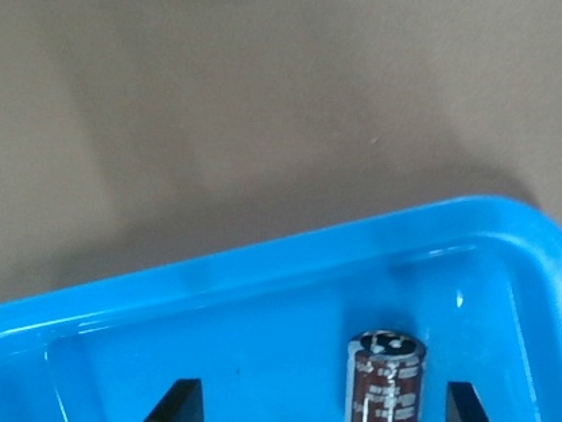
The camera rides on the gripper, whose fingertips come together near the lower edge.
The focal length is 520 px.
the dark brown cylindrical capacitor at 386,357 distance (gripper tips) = 1.4 inches
